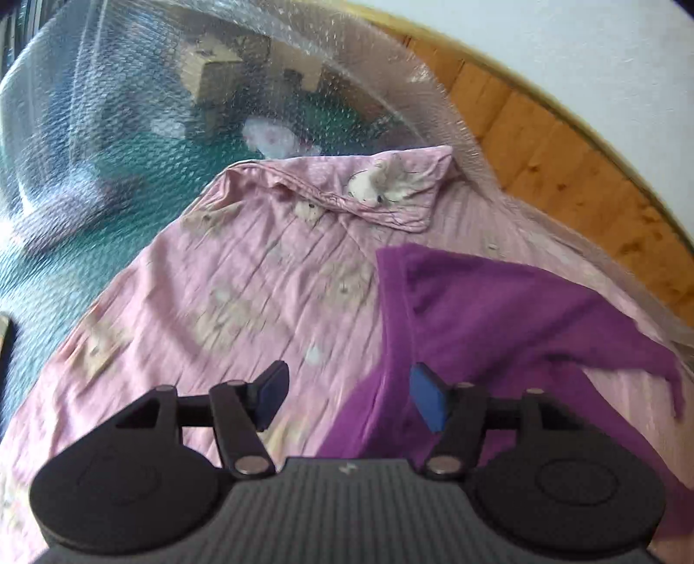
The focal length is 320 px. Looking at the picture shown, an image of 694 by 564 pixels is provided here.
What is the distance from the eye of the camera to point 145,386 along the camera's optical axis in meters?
0.207

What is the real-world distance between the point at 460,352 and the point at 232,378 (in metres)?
0.217

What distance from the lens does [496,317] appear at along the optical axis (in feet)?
1.132

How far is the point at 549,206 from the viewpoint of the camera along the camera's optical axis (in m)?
0.504

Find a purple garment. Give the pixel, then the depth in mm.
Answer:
[499,313], 350 mm

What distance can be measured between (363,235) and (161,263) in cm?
22.7

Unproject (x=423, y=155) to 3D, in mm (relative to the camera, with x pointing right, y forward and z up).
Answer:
(107, 429, 204)

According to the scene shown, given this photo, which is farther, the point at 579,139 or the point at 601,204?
the point at 601,204

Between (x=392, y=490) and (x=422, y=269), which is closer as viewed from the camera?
(x=392, y=490)

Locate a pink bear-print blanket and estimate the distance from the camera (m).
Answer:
[260, 278], 0.300 m

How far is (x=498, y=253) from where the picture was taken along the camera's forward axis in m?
0.446

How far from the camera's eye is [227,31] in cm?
31.2

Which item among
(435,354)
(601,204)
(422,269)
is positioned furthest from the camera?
(601,204)

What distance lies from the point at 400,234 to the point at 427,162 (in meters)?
0.129

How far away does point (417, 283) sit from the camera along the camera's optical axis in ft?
1.142

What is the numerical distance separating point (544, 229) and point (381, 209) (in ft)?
1.134

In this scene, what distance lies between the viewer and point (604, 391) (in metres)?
0.360

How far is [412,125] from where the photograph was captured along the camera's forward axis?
0.453 metres

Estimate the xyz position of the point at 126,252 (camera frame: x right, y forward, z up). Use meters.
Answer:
(-0.232, 0.271, 0.045)
